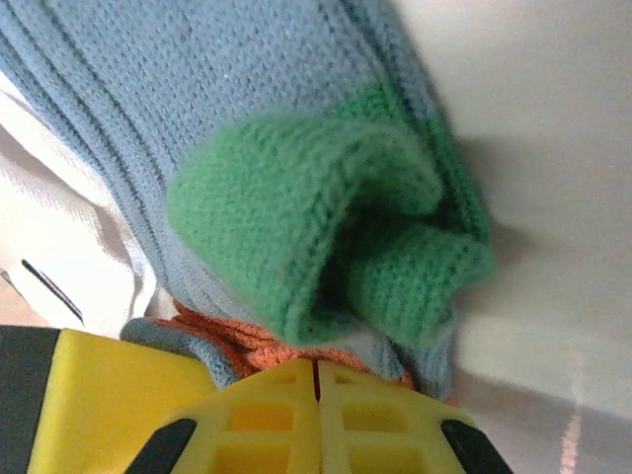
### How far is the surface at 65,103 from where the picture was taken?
Roughly 3.7 inches.

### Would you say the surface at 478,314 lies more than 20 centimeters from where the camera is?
No

